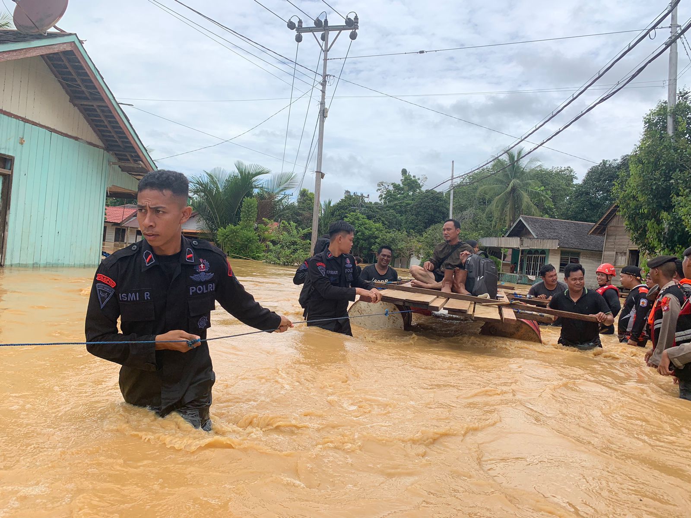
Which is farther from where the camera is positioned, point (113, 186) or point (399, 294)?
point (113, 186)

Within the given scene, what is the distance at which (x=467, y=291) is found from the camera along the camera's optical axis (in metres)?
7.30

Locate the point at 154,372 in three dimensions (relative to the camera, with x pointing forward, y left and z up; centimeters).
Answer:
(267, 101, -60)

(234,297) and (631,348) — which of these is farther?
(631,348)

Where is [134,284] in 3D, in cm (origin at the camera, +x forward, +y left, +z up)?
(249, 104, -13)

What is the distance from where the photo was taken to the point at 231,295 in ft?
9.43

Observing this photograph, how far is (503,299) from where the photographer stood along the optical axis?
671 cm

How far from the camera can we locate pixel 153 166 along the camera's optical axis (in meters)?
13.1

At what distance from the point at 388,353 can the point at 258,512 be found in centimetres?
364

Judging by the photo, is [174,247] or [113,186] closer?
[174,247]

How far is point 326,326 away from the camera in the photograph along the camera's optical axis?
5793mm

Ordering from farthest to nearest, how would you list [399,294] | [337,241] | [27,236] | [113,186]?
[113,186], [27,236], [399,294], [337,241]

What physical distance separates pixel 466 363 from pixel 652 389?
71.1 inches

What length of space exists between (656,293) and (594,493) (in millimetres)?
4277

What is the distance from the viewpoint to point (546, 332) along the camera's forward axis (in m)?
9.73

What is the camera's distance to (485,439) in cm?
320

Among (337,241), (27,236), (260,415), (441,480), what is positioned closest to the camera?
(441,480)

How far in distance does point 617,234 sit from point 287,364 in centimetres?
2043

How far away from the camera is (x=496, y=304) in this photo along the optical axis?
626cm

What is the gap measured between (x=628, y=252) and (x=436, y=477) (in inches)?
832

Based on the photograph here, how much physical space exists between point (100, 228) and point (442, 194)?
97.8 ft

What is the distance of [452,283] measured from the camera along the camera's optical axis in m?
7.26

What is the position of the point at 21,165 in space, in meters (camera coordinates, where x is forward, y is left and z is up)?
(10.44, 6.69, 1.93)
